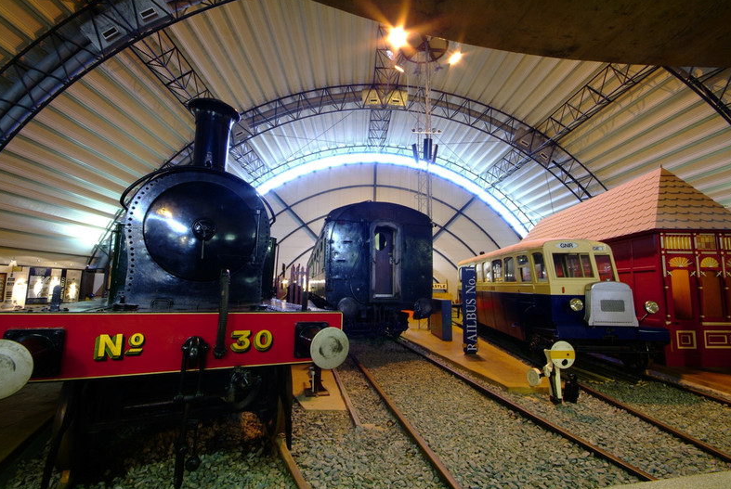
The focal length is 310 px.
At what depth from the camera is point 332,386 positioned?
4823mm

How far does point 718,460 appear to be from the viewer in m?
3.01

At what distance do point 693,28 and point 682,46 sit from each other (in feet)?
0.43

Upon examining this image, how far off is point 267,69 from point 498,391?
12.7m

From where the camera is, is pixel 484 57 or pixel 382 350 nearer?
pixel 382 350

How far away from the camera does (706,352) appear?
259 inches

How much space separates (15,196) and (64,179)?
4.41 ft

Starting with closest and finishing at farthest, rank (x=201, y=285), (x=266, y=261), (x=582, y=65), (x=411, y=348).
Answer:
(x=201, y=285) < (x=266, y=261) < (x=411, y=348) < (x=582, y=65)

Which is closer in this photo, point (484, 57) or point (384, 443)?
point (384, 443)

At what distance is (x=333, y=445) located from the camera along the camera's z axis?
9.89 feet

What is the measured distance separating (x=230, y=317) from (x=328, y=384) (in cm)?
312

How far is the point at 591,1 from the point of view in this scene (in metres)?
1.34

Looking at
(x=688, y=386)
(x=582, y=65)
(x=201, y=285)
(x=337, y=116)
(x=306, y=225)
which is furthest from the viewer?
(x=306, y=225)

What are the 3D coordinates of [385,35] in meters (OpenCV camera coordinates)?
(0.70, -7.55, 11.00)

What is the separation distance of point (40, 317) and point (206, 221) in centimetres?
126

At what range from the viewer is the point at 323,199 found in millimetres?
20006

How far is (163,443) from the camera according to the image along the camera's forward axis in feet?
9.54

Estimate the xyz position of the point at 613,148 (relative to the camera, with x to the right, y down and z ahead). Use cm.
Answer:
(1023, -395, 1258)

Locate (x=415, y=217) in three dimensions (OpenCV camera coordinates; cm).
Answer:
(117, -63, 712)

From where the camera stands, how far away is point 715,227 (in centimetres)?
676

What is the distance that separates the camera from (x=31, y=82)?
716cm

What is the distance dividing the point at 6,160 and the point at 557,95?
62.3 ft

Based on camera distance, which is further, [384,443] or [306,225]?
[306,225]
